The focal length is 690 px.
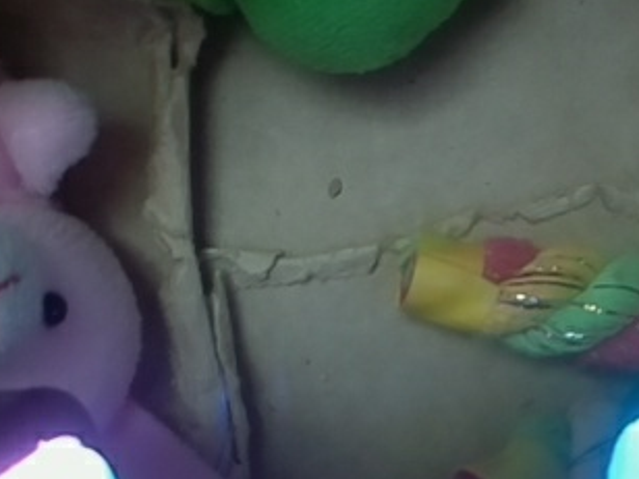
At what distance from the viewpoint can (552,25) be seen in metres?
0.127

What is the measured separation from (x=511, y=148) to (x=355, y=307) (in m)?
0.043

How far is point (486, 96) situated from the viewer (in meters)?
0.130

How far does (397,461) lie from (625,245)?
61mm

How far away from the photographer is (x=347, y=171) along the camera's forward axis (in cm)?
13.4

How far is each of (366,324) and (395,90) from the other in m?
0.046

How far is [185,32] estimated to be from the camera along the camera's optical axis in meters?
0.127

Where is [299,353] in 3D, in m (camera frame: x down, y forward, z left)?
(0.022, 0.137, 0.004)

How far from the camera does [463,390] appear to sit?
0.134m

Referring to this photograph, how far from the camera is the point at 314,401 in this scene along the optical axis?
0.137 metres

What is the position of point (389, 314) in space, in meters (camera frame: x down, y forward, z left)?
(0.015, 0.135, -0.013)

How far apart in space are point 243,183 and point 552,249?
0.197 feet

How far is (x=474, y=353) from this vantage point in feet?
0.436

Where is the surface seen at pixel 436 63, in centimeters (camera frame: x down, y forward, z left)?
(-3.4, 13.0, -2.3)

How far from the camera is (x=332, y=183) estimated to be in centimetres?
13.4

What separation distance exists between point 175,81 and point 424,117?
1.90 inches

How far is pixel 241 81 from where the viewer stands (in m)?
0.133

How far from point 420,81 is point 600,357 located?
0.061m
